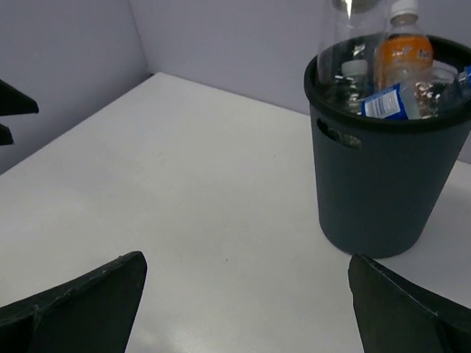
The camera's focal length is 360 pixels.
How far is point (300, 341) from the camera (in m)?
0.45
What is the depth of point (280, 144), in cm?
70.9
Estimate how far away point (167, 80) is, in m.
0.94
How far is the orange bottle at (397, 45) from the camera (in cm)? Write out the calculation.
Actual size ~ 5.5 cm
Edges: (379, 45), (431, 45)
Apparent size = 431 - 379 = 52 px
Distance from the camera = focal length * actual size / apparent size = 360 * 5.5 / 52 = 38.1 cm
